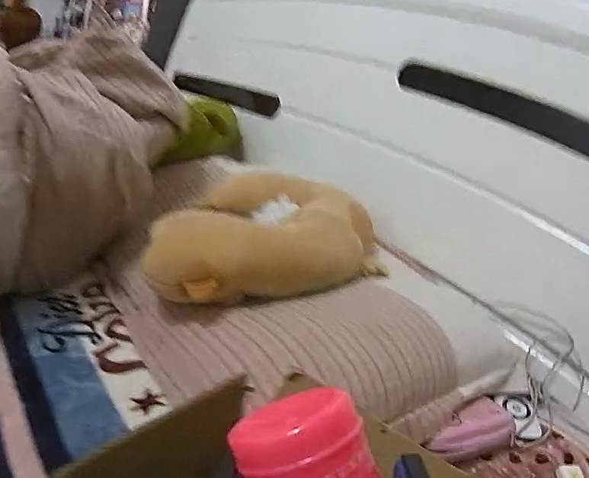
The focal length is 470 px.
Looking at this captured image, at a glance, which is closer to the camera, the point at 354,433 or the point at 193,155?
the point at 354,433

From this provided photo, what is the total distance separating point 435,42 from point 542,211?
0.348m

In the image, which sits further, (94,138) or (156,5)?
(156,5)

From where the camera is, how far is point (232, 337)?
0.476m

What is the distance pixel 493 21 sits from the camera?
0.659 metres

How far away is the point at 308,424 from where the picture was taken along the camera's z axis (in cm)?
9.0

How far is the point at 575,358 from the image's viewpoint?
54.5 cm

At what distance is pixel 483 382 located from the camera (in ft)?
1.682

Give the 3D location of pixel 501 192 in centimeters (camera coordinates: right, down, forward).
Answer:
(30.2, -8.0, 64.5)

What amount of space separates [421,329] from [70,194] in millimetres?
456

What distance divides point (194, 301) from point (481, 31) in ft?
1.995

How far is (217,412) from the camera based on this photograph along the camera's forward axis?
25.6cm

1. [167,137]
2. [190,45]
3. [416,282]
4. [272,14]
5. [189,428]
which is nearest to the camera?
[189,428]

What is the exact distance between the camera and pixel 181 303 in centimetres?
54.9

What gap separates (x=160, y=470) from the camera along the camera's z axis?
0.228 m

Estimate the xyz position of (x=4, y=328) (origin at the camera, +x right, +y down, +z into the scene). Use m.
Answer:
(-0.384, 0.096, 0.526)

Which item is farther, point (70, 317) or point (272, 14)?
point (272, 14)

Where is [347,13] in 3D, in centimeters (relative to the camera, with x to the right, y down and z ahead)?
(9.8, -47.2, 88.1)

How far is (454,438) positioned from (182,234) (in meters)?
0.378

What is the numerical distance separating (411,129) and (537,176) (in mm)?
235

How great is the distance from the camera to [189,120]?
0.742 m

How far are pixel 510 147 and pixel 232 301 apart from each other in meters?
0.458

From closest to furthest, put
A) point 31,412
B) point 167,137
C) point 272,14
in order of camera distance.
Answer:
1. point 31,412
2. point 167,137
3. point 272,14
